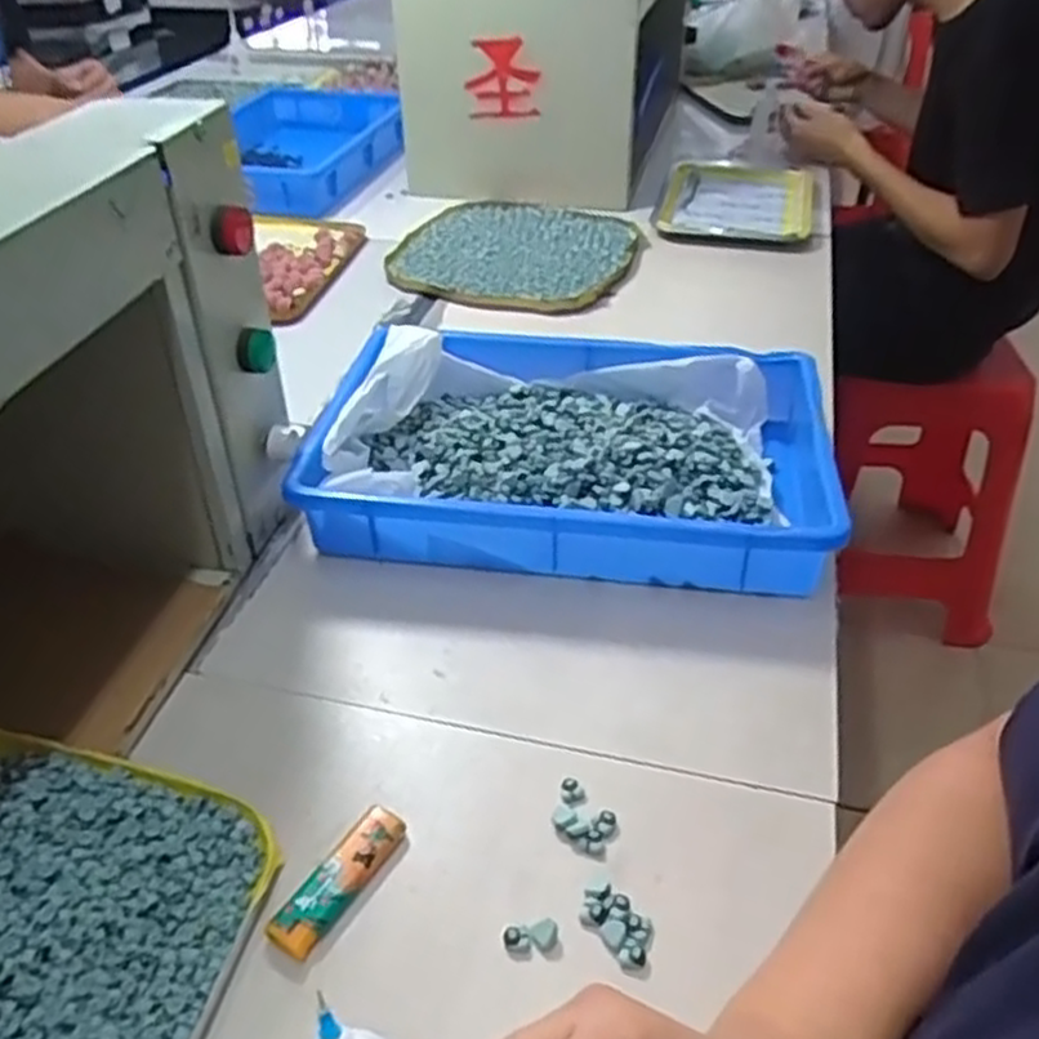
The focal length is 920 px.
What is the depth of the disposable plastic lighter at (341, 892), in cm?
44.2
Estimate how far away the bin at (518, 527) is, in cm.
68.9
